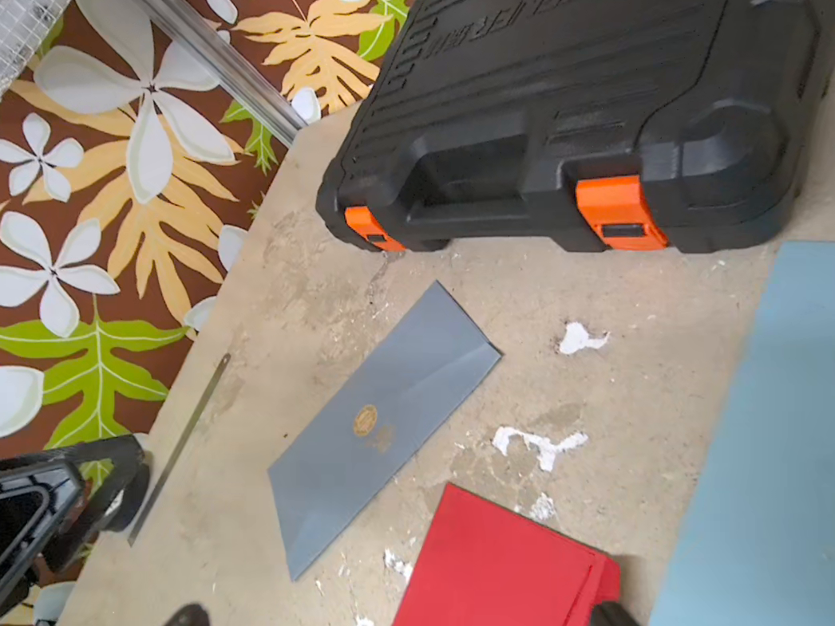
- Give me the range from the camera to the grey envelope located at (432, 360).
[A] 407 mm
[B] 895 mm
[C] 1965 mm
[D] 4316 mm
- A
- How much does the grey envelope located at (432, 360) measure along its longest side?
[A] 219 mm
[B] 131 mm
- A
